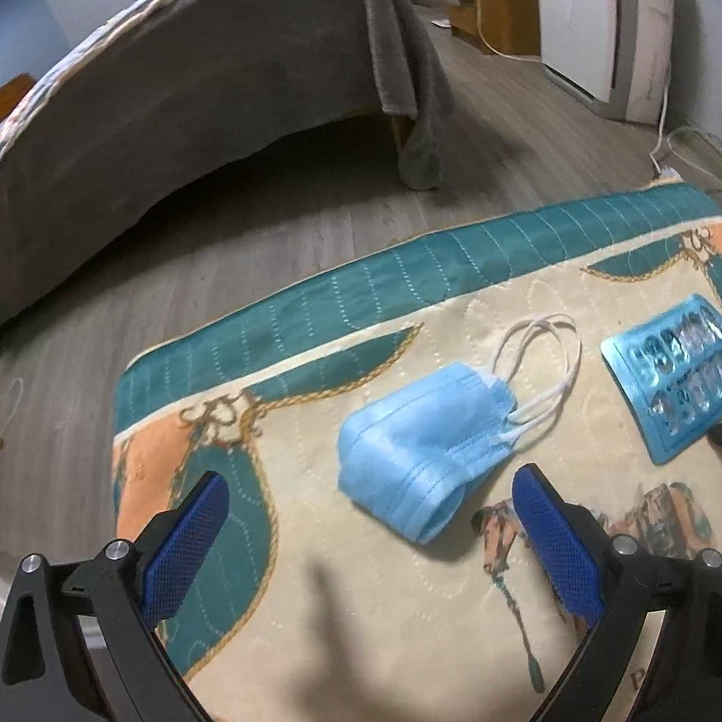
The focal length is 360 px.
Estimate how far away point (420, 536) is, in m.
0.12
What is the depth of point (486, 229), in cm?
19.4
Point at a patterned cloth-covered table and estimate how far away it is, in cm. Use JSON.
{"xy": [372, 629], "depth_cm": 12.6}
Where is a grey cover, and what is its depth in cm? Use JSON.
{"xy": [168, 144], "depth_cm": 47.0}
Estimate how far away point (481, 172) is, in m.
0.57
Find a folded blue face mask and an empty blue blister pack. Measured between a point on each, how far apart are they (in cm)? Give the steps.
Folded blue face mask: pixel (425, 436), depth ≈ 13.4 cm
Empty blue blister pack: pixel (674, 378), depth ≈ 13.4 cm
Offset across the image ≈ 13.5 cm
Depth offset = 13.4 - 13.4 = 0.0 cm
Distance = √(offset across the image² + depth offset²) = √(13.5² + 0.0²) = 13.5 cm
